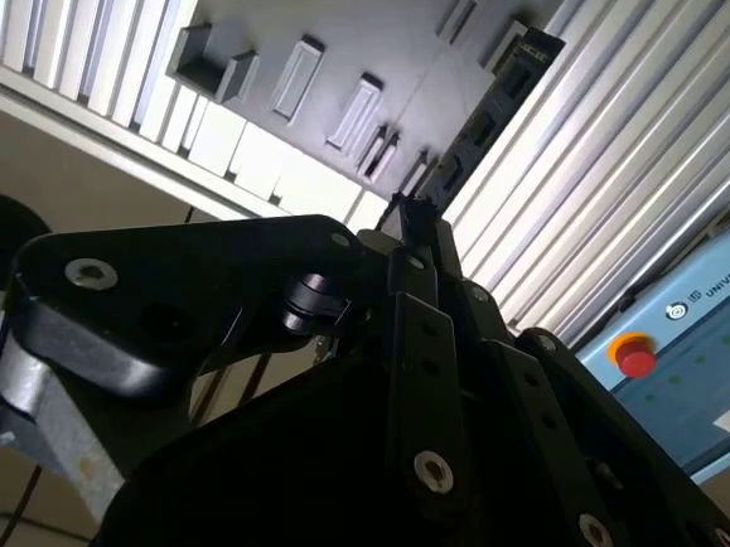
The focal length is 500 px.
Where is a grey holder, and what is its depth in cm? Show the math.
Location: (217, 82)
Edges: (176, 43), (249, 84)
Apparent size = √((249 - 176)² + (84 - 43)²) = 84 px
True size ≈ 5.5 cm
Distance = focal length × true size / apparent size = 500 × 5.5 / 84 = 32.7 cm
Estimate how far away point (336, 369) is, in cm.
8.4
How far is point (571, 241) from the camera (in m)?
0.415
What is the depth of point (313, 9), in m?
0.330
